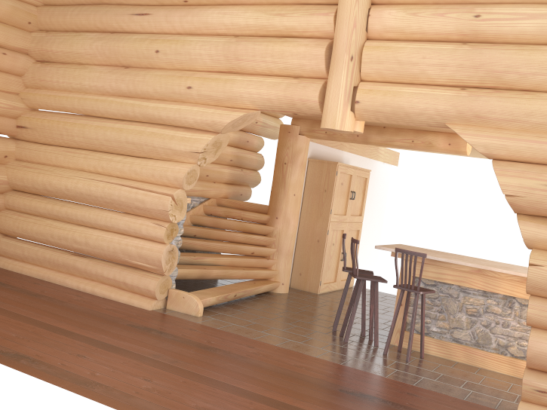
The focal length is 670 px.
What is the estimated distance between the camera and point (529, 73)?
6.79 m

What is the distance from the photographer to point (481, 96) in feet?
22.9

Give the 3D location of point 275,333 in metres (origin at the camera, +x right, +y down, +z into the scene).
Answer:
(0.01, 1.63, 8.57)

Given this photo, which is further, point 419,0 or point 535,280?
point 419,0

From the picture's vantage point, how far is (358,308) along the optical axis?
11.4 metres

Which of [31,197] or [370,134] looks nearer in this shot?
[31,197]

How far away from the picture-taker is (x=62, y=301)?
845 centimetres

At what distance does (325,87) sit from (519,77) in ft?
6.94

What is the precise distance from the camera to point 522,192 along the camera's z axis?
22.0ft

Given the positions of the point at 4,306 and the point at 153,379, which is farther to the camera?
the point at 4,306

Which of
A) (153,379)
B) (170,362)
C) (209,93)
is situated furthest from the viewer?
(209,93)

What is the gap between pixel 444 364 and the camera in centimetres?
838

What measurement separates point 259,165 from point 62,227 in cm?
471

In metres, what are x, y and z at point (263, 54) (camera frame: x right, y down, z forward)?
(-0.12, -1.84, 8.12)

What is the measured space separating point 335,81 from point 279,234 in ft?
14.8

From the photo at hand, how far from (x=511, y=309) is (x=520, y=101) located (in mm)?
2861

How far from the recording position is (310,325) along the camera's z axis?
9.41 m

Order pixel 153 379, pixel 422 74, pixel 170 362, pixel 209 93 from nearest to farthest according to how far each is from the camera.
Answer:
1. pixel 153 379
2. pixel 170 362
3. pixel 422 74
4. pixel 209 93

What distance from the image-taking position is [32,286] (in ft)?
29.5

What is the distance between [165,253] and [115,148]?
174 centimetres

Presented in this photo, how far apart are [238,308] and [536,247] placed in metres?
4.40

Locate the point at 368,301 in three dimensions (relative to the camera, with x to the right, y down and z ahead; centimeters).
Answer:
(171, 173, 1230)

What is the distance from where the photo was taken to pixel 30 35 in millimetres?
9953
